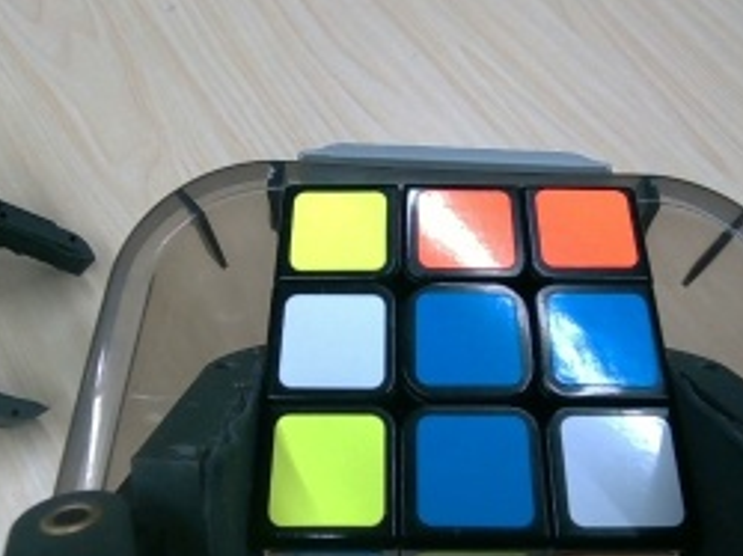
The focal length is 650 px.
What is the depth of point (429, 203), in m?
0.10
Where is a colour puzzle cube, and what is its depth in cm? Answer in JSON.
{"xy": [468, 453], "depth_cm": 8.6}
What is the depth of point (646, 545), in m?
0.08
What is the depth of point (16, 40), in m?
0.35
